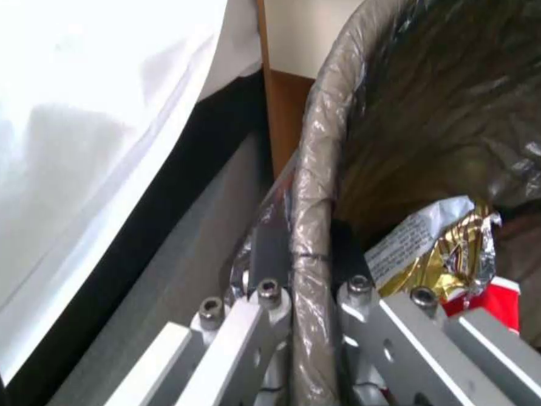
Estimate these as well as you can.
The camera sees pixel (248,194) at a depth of 63.2 centimeters.
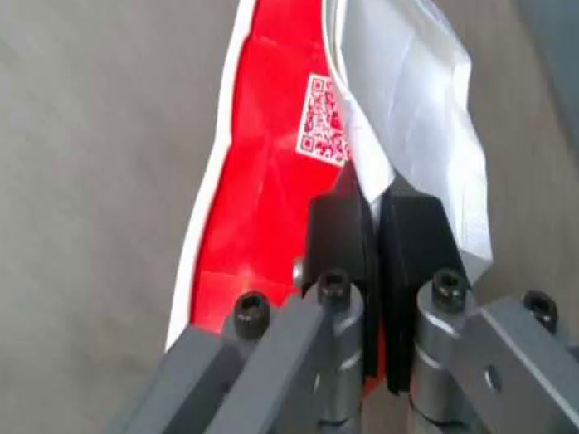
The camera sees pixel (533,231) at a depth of 21.2 centimeters.
